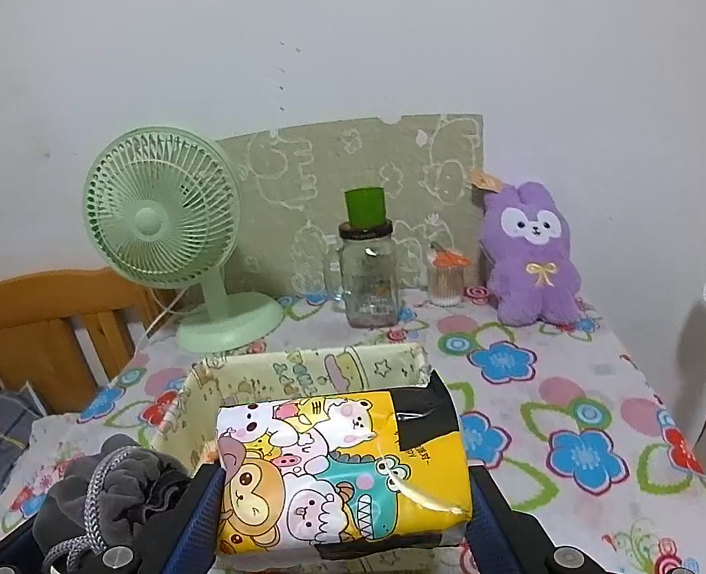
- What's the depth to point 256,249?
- 70.5 cm
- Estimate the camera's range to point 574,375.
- 42.8 cm
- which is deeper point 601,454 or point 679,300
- point 679,300
